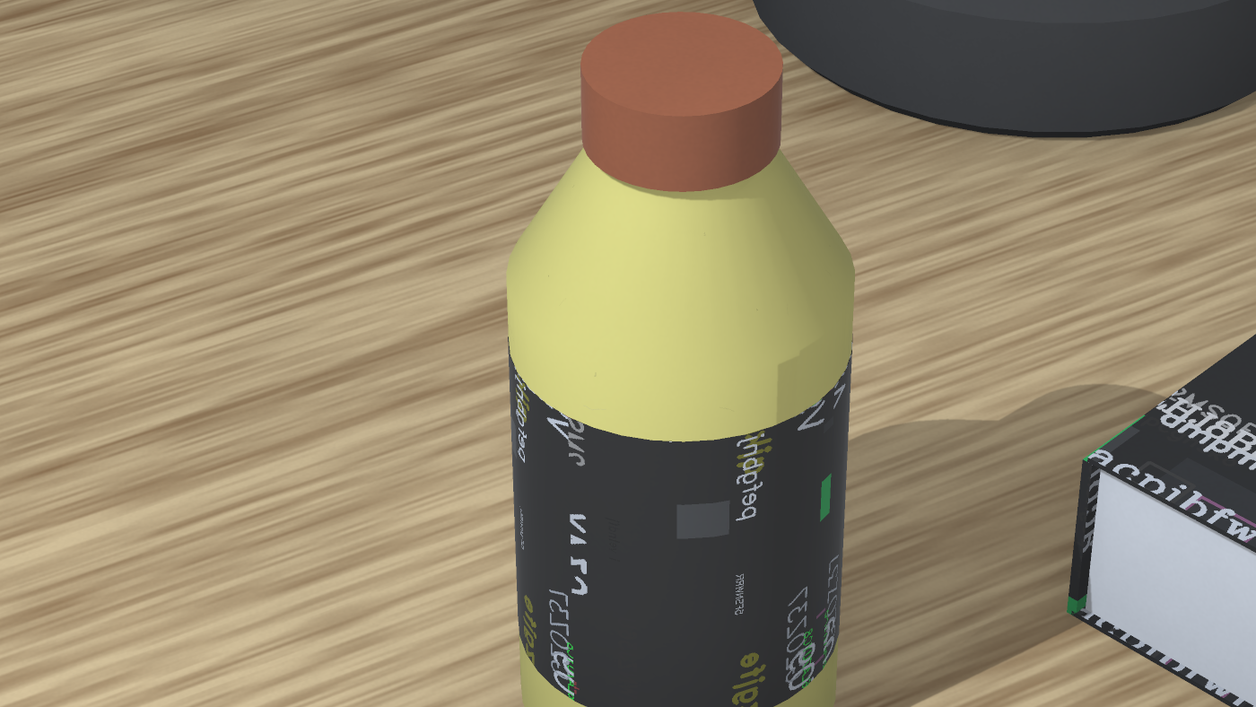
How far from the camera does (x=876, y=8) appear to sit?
0.660 m

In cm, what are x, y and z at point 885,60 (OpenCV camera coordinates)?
(5.6, -6.3, 66.5)

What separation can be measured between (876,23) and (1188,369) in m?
0.112

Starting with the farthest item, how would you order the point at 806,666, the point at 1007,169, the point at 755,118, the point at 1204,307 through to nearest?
1. the point at 1007,169
2. the point at 1204,307
3. the point at 806,666
4. the point at 755,118

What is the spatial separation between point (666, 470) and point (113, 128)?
248mm

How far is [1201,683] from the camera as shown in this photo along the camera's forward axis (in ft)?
1.722

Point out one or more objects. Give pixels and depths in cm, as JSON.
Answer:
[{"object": "bottle", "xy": [679, 390], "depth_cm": 45.6}]

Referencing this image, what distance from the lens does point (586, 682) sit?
497 mm

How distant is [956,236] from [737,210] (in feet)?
0.623

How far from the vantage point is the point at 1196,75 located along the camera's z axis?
0.660 metres

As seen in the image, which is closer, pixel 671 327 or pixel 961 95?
pixel 671 327

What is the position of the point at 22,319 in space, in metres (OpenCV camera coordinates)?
(-0.121, -0.007, 0.615)

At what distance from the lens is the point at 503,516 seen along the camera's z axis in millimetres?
564

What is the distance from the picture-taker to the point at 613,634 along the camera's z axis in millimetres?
488

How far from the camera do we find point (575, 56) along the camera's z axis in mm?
696

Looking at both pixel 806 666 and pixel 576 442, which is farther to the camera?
pixel 806 666

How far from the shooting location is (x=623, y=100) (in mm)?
446

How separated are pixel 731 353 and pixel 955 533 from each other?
0.385 feet
